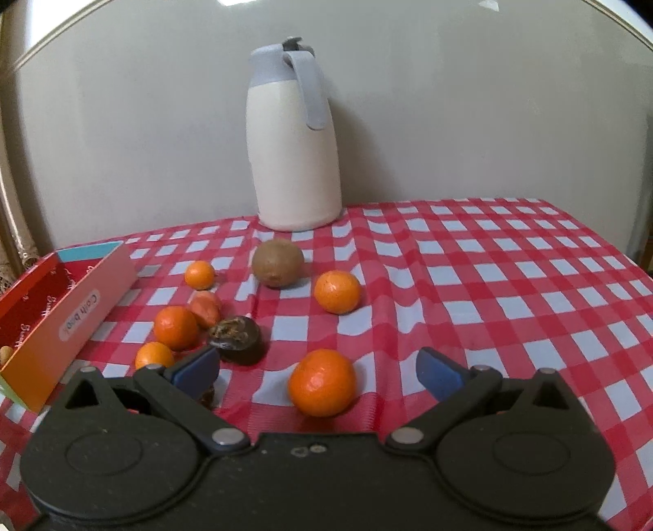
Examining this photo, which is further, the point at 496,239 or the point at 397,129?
the point at 397,129

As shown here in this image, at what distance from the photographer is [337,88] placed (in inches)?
16.68

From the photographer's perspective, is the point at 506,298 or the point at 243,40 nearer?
the point at 506,298

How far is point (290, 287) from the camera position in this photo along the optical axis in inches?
11.72

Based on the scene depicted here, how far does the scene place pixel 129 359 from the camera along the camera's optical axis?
224 mm

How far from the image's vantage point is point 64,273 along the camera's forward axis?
343 mm

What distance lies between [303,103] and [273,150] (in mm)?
79

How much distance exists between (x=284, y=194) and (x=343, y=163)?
0.16 meters

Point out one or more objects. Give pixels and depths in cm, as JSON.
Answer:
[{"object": "jug", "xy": [294, 139], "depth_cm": 34.6}, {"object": "kiwi", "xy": [278, 264], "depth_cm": 28.0}, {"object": "dark fruit", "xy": [237, 339], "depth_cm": 20.7}]

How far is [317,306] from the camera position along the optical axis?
26.8 centimetres

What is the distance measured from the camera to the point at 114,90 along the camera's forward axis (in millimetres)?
402

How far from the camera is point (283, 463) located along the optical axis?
4.9 cm

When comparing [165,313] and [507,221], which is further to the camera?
[507,221]

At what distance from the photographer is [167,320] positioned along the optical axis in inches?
8.69

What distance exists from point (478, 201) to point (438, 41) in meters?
0.29

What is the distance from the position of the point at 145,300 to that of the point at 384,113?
1.465 ft

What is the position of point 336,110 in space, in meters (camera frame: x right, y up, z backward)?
(0.028, 0.271, -0.442)

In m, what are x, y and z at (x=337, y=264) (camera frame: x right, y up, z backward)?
(0.019, 0.013, -0.324)
